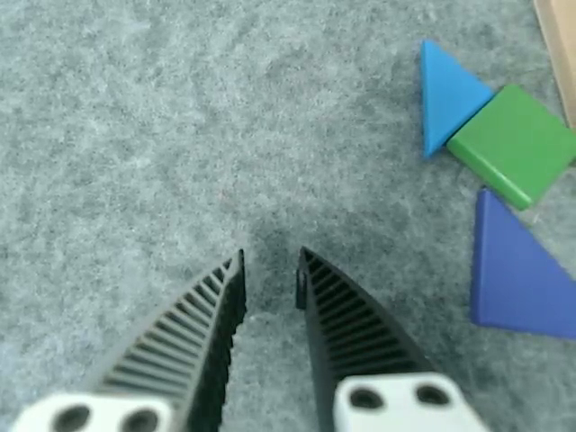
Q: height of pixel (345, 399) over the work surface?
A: 2.9 in.
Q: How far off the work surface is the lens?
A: 6.0 in.
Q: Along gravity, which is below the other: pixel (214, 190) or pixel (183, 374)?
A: Pixel (214, 190).
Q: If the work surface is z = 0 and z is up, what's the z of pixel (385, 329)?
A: 2.0 in.
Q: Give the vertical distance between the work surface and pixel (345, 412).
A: 3.0 in.
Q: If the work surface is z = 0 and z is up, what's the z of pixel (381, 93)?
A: 0.0 in.
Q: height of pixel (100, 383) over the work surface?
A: 2.8 in.
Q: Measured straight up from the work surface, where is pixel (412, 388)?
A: 2.7 in.
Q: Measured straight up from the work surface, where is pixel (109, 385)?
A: 2.8 in.
